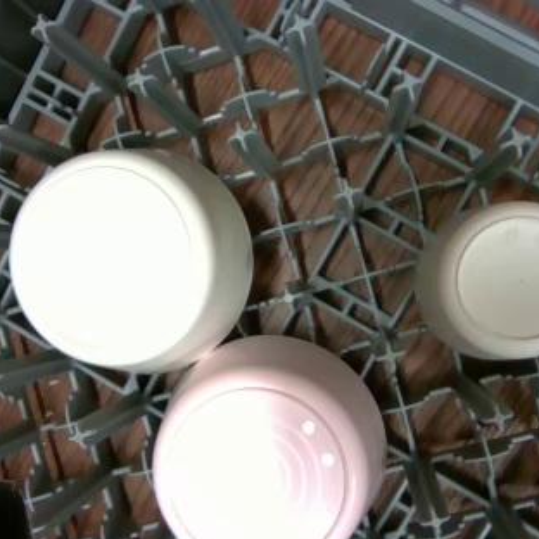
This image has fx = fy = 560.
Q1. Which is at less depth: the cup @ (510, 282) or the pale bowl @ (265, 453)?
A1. the cup

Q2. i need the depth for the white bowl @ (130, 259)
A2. 0.250 m

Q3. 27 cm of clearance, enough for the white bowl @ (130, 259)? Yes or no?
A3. yes

